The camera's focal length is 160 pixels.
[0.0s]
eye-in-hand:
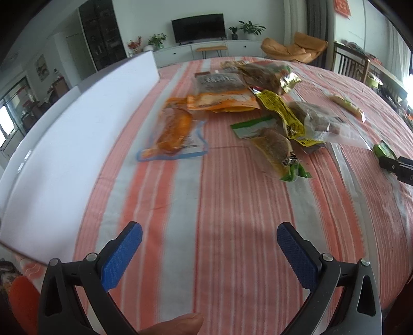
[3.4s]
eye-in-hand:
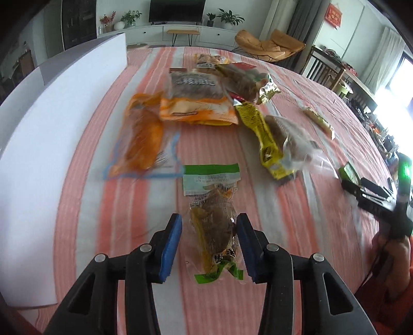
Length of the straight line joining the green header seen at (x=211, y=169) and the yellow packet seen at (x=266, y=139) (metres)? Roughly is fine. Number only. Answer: 0.08
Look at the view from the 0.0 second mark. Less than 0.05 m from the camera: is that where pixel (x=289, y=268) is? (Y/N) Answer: N
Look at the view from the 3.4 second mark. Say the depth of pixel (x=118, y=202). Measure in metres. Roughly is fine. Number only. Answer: 0.14
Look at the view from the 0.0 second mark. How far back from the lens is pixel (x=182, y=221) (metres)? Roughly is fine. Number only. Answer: 0.13
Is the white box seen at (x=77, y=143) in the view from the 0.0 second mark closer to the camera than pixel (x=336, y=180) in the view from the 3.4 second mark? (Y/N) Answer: Y
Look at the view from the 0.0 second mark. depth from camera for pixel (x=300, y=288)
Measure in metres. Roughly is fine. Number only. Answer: 0.08
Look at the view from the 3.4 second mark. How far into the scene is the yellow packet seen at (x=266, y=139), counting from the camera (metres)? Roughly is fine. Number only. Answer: 0.18
